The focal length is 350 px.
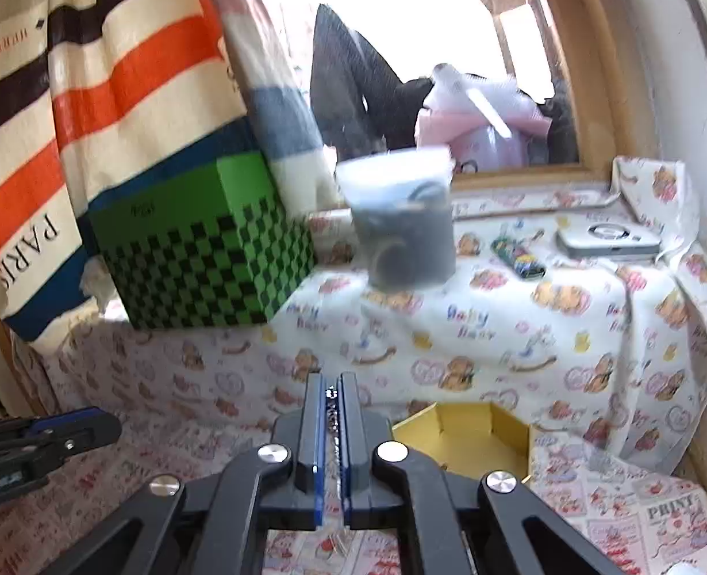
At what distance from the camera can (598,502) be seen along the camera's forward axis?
190 millimetres

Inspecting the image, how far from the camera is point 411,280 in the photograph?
0.27 m

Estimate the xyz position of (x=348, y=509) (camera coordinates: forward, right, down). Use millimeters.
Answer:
(67, 0, 49)

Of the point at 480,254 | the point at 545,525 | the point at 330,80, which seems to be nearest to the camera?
the point at 545,525

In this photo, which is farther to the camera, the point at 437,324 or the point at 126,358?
the point at 126,358

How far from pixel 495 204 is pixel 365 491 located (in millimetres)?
314

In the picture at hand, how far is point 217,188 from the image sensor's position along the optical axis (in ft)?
0.76

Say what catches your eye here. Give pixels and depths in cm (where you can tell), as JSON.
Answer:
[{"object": "grey plastic tub", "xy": [404, 221], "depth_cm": 25.3}, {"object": "thin silver chain", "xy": [332, 434]}, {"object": "yellow box", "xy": [464, 437], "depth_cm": 28.9}, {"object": "small dark case", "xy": [516, 255], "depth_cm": 27.0}]

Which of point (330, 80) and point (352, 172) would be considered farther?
point (330, 80)

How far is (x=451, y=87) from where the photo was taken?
37.1cm

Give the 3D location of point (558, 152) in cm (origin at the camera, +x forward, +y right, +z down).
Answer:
(36.6, 26.1, -16.9)

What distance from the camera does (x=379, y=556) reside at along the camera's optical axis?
19.7 cm

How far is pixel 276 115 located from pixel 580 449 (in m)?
0.39

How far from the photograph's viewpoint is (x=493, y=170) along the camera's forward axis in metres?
0.39

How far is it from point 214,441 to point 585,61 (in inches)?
23.49

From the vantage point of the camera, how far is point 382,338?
0.28 m

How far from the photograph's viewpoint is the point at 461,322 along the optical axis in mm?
249

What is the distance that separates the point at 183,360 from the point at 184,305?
94 millimetres
